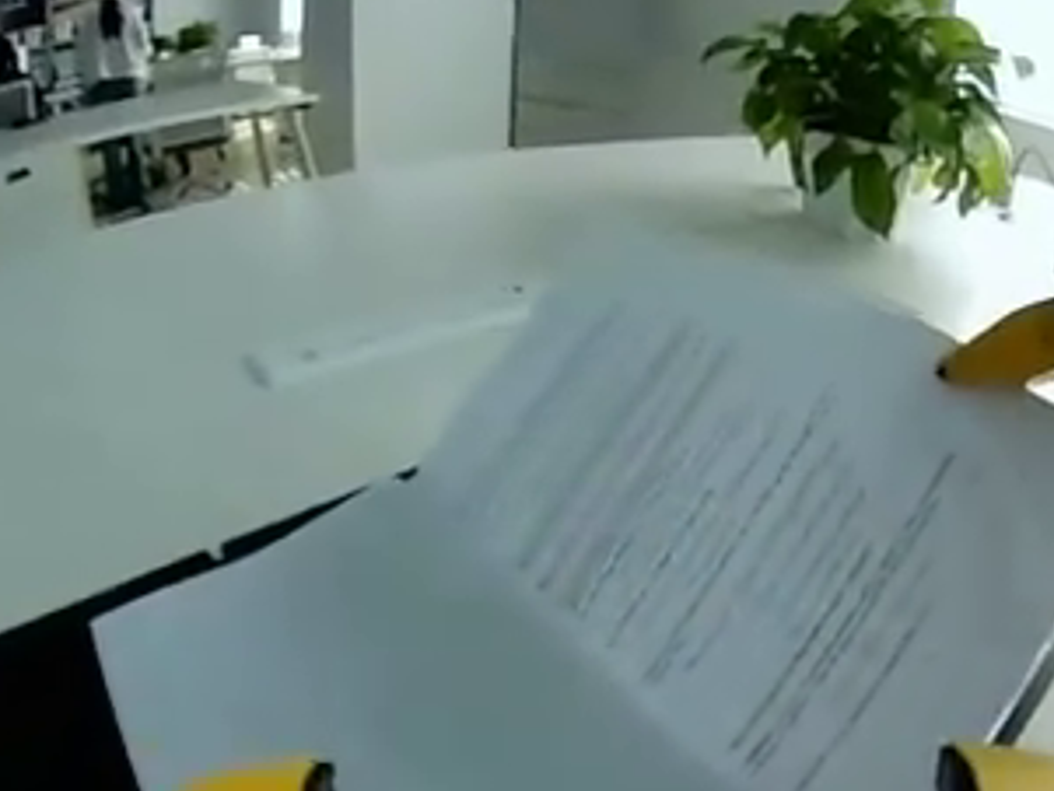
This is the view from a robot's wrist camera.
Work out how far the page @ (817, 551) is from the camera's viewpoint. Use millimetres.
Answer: 259 millimetres
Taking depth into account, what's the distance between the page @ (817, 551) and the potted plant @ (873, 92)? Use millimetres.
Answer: 693 millimetres
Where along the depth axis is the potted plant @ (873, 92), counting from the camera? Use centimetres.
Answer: 76.0 centimetres
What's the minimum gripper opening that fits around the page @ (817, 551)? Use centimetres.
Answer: 17.7 centimetres
